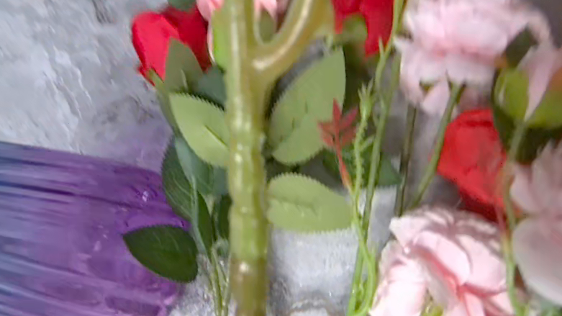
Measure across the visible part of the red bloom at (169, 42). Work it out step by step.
Physical size ≈ 4.6 cm
Edge pixels: (134, 49), (206, 35)
Size in pixels = √((206 - 134)² + (49 - 35)²) = 73 px
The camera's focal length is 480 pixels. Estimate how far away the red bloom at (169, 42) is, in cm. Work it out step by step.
Distance from the camera = focal length × physical size / size in pixels = 480 × 4.6 / 73 = 30.2 cm
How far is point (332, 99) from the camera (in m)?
0.280
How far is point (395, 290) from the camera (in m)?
0.237
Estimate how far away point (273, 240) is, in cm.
31.2
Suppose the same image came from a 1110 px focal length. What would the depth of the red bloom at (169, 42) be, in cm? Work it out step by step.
Distance from the camera = focal length × physical size / size in pixels = 1110 × 4.6 / 73 = 69.9 cm
